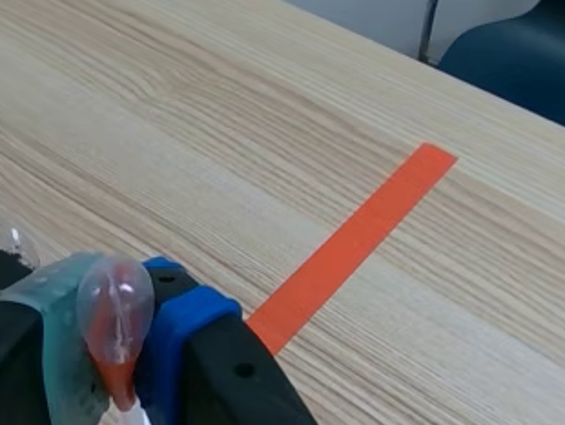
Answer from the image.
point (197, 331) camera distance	96mm
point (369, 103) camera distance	416mm
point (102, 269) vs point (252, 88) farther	Point (252, 88)
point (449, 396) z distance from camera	291mm
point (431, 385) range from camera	294mm
